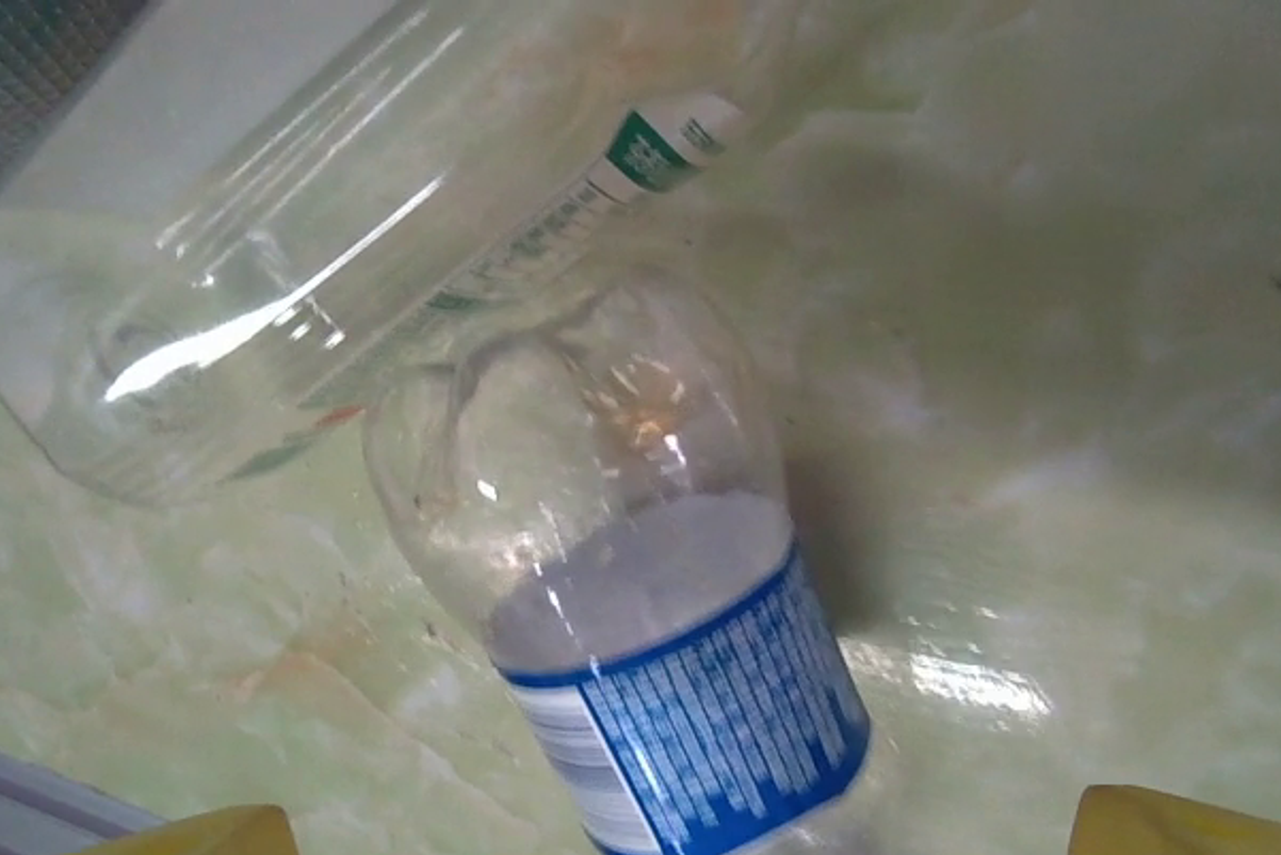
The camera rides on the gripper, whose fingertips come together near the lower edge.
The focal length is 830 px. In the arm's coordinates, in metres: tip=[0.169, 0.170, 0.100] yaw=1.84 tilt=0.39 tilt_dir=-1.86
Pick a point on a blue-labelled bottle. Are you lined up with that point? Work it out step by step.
Blue-labelled bottle: at (757, 809)
Spot straight below the gripper: (754, 706)
Error right in the picture ≈ 0.001 m
Error up in the picture ≈ -0.017 m
Picture right, in the arm's axes = (cos(yaw), sin(yaw)) = (cos(1.84), sin(1.84)) = (-0.266, 0.964)
Picture up, in the arm's axes = (-sin(yaw), cos(yaw)) = (-0.964, -0.266)
Move = error right × picture right + error up × picture up = 0.001 × (-0.266, 0.964) + (-0.017) × (-0.964, -0.266) = (0.016, 0.005) m
Goal = tip + move = (0.169, 0.170) + (0.016, 0.005) = (0.185, 0.175) m
Length of the move = √(0.016² + 0.005²) = 0.017 m
Lined up (within 0.02 m)? 0.017 < 0.02, so yes
